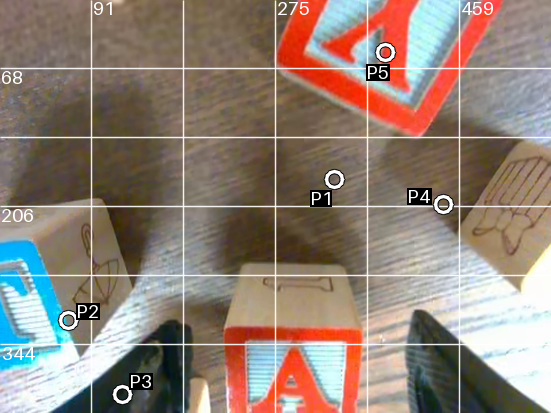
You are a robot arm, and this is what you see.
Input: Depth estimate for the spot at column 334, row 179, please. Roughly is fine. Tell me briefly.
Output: Roughly 0.10 meters.
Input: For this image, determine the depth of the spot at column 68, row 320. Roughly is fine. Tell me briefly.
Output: Somewhere near 0.08 meters.
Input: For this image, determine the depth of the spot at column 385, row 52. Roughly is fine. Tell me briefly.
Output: Around 0.06 meters.
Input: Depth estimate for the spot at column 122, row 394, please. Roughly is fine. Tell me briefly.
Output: Somewhere near 0.06 meters.
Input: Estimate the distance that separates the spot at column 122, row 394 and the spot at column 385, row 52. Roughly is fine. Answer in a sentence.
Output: That's roughly 0.07 meters.
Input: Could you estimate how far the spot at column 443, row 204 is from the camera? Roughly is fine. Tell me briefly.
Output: 0.10 meters from the camera.
